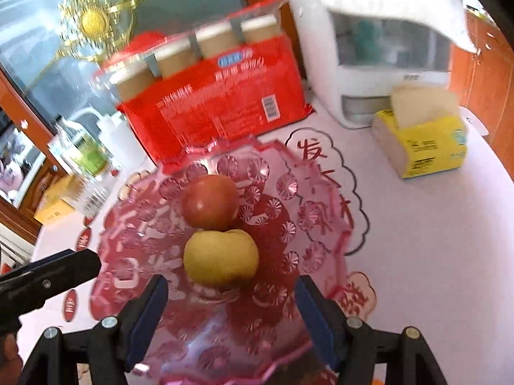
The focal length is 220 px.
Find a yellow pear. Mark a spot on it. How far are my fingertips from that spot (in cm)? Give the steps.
Where the fingertips would meet: pixel (232, 280), depth ≈ 12.9 cm
Yellow pear: pixel (217, 260), depth ≈ 19.7 cm
Forward = object depth - fingertip depth = 19.7 - 12.9 = 6.8 cm
Right of the fingertips ≈ -1.4 cm
Down from the fingertips ≈ 0.0 cm
Straight-line distance = √(forward² + right² + down²) = √(6.8² + (-1.4)² + 0.0²) = 6.9 cm
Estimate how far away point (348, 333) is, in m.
0.065
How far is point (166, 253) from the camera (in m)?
0.283
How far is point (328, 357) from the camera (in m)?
0.062
